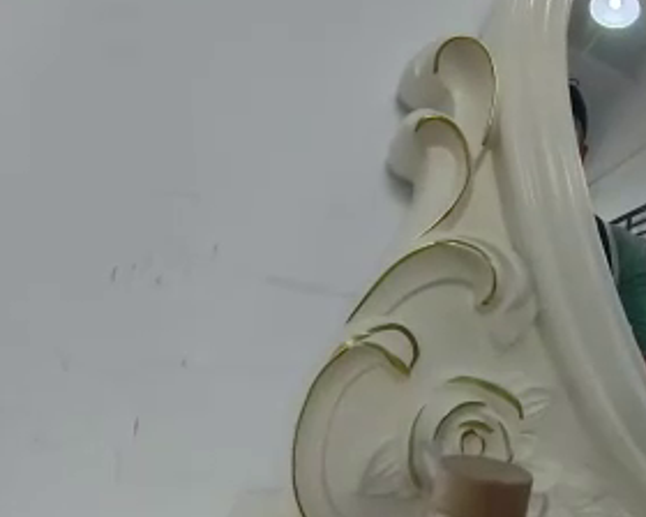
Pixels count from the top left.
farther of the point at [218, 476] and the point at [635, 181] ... the point at [635, 181]
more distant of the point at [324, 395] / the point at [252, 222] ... the point at [252, 222]
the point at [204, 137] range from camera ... 23 centimetres
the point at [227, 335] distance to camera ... 19 centimetres
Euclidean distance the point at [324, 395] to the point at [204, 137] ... 17 centimetres
